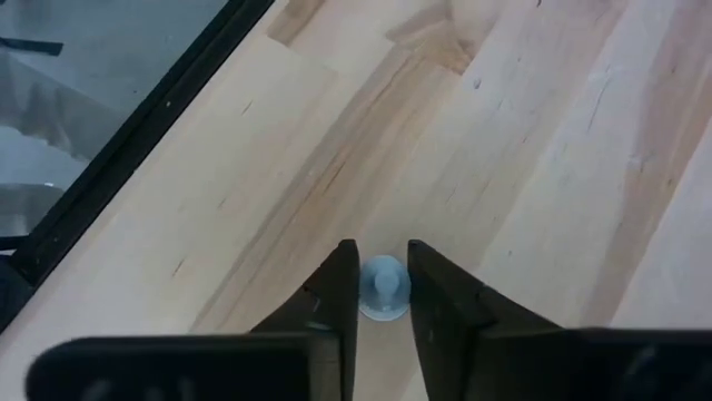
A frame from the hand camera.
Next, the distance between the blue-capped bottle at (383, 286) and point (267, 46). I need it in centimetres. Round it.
13 centimetres
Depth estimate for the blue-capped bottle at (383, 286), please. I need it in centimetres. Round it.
10 centimetres
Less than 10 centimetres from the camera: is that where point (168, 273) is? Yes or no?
no
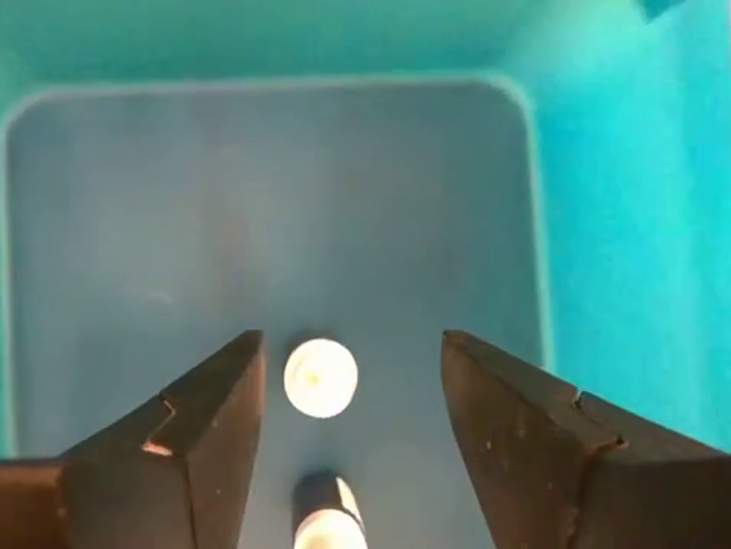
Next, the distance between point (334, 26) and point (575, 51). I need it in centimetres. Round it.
7 centimetres
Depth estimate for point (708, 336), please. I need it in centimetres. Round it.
11 centimetres
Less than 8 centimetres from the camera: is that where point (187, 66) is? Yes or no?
no
